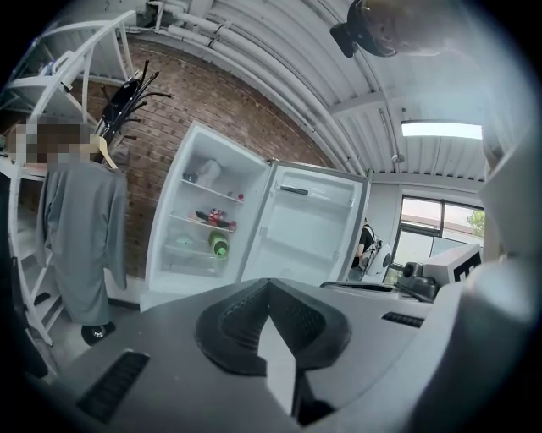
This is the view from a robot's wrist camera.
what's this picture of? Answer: A fisheye view from a gripper camera facing an open, mostly empty white fridge in a room with a brick wall.
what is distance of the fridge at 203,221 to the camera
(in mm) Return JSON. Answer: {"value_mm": 746}
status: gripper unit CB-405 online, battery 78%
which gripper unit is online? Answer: CB-405
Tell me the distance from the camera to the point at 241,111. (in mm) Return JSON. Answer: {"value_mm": 1092}
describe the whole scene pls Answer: The gripper's dark jaws are at the bottom of a round fisheye view, with an open fridge holding a few items, including a green one, in front of a brick wall. On the left a grey garment hangs by a white ladder-like frame, with a pixelated patch above it. On the right there's a window, and a lit ceiling light hangs under a white corrugated ceiling with pipes.
